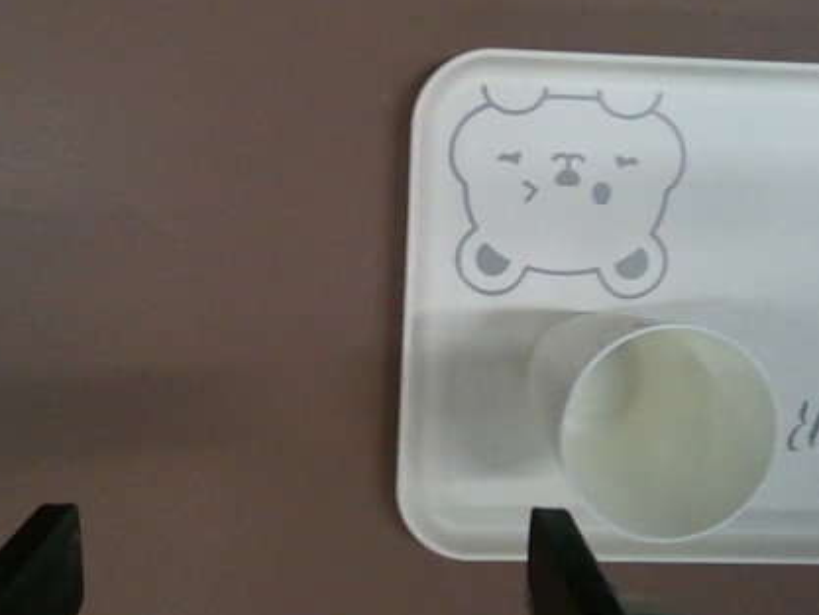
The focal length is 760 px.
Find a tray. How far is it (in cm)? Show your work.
Location: (780, 207)
Opposite edges: (684, 561), (691, 60)
Apparent size = sqrt((691 - 684)^2 + (561 - 60)^2) = 501 px
Physical size: about 22.4 cm
Distance = focal length * physical size / apparent size = 760 * 22.4 / 501 = 34.0 cm
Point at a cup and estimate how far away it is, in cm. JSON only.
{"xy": [656, 409], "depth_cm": 33.5}
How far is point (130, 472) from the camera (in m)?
0.339
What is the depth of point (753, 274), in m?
0.338
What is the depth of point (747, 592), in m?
0.352
